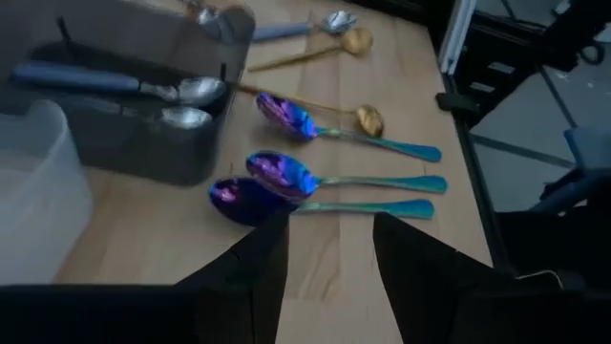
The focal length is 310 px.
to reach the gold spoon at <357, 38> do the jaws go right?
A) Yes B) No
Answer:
A
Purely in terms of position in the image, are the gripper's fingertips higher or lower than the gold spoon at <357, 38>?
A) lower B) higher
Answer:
A
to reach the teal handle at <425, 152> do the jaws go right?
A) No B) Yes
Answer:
B
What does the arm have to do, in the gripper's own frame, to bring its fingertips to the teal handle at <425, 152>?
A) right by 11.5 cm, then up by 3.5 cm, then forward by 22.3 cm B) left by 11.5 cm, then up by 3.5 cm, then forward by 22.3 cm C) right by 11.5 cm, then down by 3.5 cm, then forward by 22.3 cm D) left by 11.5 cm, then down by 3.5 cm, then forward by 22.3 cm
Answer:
C
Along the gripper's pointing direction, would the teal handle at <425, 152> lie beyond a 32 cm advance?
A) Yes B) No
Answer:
B
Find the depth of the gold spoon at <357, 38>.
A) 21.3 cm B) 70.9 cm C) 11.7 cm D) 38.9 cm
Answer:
D
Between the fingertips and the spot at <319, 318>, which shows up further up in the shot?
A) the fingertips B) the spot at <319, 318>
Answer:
A
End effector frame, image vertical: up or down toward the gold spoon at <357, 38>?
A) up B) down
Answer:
A
